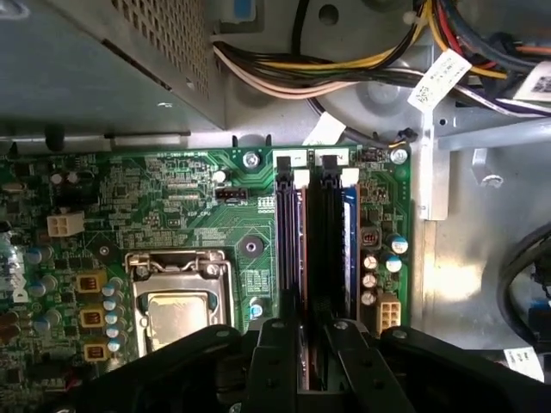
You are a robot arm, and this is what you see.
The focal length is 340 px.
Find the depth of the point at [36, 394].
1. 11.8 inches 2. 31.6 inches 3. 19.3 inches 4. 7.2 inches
4
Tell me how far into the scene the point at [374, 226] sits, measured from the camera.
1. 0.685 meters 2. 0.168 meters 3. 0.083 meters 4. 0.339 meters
2
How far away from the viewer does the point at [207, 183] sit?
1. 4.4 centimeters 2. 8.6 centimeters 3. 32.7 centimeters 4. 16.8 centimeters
4
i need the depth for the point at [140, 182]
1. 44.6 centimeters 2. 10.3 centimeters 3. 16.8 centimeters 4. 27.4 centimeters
3
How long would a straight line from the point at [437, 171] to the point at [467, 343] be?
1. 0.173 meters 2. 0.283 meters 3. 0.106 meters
3
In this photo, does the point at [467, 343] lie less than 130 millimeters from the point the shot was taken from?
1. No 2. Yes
1
